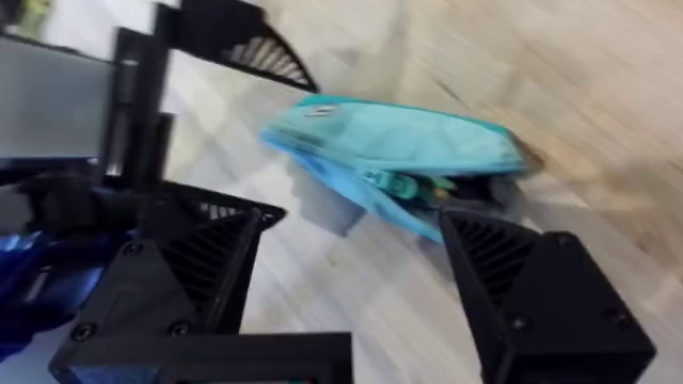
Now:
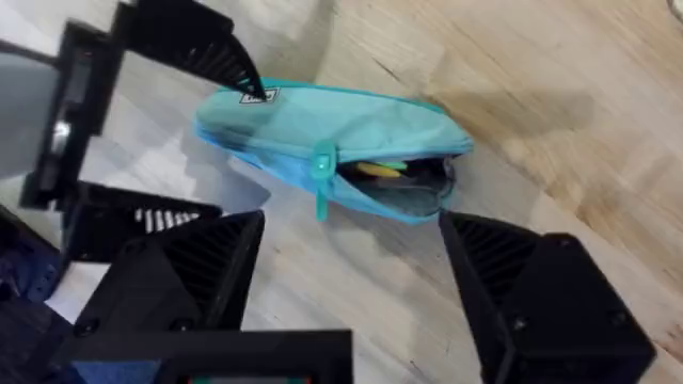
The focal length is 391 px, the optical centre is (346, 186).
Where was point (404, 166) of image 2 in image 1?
[453, 186]
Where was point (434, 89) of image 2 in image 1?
[499, 112]
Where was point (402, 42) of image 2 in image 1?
[467, 63]
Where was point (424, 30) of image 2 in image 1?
[491, 50]
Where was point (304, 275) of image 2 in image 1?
[353, 292]
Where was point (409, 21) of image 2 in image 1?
[475, 42]
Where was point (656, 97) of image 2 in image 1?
out of view
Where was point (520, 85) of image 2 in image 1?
[602, 109]
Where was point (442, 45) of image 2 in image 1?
[509, 65]
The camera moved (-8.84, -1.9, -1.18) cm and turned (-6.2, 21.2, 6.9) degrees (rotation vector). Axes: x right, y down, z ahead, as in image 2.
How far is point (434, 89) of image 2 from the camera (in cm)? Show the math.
Match in image 1: (499, 112)
Lens distortion: small
Without the rotation = (499, 112) rotated by (6.2, -21.2, -6.9) degrees = (337, 64)
Shift in x = 337 - 434 = -97 px
Pixels from centre = 337 - 346 = -9 px
Depth = (focal length * move right - pixels from centre * move ahead) / shift = (391 * (-8.84) - (-9) * (-1.18)) / (-97) = (-3456.44 - 10.62) / (-97) = -3467.06 / (-97) = 35.7 cm
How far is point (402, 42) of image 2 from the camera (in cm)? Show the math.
Match in image 1: (467, 63)
Lens distortion: small
Without the rotation = (467, 63) rotated by (6.2, -21.2, -6.9) degrees = (303, 15)
Shift in x = 303 - 402 = -99 px
Pixels from centre = 303 - 346 = -43 px
Depth = (focal length * move right - pixels from centre * move ahead) / shift = (391 * (-8.84) - (-43) * (-1.18)) / (-99) = (-3456.44 - 50.74) / (-99) = -3507.18 / (-99) = 35.4 cm
